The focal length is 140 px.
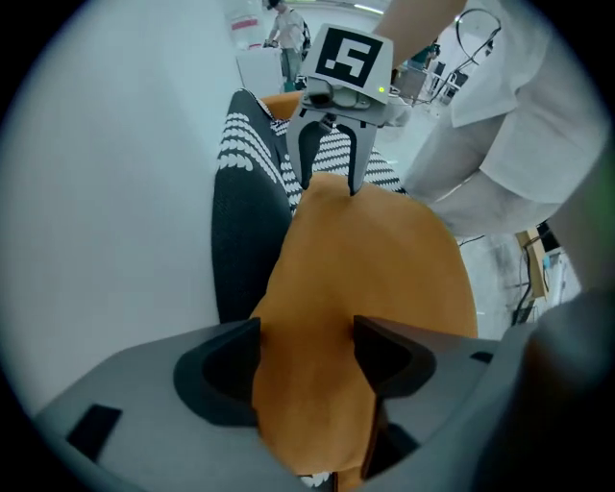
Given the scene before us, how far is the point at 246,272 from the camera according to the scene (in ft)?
0.640

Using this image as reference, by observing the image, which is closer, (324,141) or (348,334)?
(348,334)

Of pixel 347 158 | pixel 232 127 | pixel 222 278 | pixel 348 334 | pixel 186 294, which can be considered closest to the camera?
pixel 348 334

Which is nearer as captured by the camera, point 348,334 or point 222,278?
point 348,334

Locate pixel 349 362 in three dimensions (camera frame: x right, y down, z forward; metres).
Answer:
(0.030, 0.084, 0.086)

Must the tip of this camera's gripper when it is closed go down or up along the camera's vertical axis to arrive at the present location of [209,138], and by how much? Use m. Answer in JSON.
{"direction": "up", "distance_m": 0.281}

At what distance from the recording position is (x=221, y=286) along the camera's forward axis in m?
0.171

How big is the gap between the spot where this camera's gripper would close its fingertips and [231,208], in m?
0.205

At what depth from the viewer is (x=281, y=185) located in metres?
0.472

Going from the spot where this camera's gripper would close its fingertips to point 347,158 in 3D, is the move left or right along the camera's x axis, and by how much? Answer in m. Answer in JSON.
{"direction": "right", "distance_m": 0.174}

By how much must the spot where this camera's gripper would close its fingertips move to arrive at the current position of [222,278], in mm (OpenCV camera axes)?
(-121, -11, 65)

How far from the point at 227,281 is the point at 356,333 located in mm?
167

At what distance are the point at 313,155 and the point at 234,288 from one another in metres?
0.229

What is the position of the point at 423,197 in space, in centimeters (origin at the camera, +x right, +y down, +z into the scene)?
(49.6, -21.2, 50.7)

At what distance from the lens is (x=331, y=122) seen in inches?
5.74

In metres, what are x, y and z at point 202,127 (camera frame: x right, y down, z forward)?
(-0.208, -0.237, 0.199)

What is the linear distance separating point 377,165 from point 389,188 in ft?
0.468

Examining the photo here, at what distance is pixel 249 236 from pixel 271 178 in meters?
0.240

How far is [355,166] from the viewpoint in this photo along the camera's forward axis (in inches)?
6.29

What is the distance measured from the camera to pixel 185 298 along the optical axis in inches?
4.66

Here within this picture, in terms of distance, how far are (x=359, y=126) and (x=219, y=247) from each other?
9.32 inches

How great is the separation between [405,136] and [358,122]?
2012 millimetres

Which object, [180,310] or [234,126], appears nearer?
[180,310]

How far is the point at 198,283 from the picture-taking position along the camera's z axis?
14.3 centimetres

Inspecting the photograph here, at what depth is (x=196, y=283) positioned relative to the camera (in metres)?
0.141

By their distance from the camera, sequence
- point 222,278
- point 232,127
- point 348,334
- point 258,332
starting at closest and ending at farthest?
point 258,332
point 348,334
point 222,278
point 232,127

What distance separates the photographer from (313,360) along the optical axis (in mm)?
101
